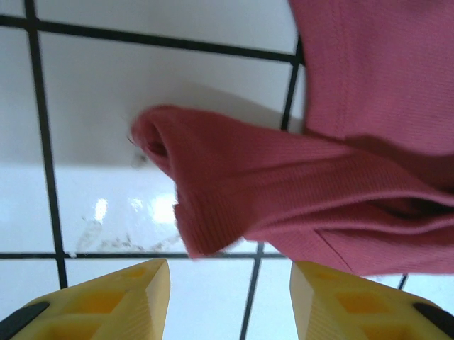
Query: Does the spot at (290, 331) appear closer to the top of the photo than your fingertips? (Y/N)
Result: N
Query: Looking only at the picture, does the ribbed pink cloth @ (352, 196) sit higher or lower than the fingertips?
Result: higher
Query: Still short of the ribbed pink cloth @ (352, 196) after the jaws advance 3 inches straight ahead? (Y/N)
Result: N
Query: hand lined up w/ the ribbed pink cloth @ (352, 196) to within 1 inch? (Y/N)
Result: N
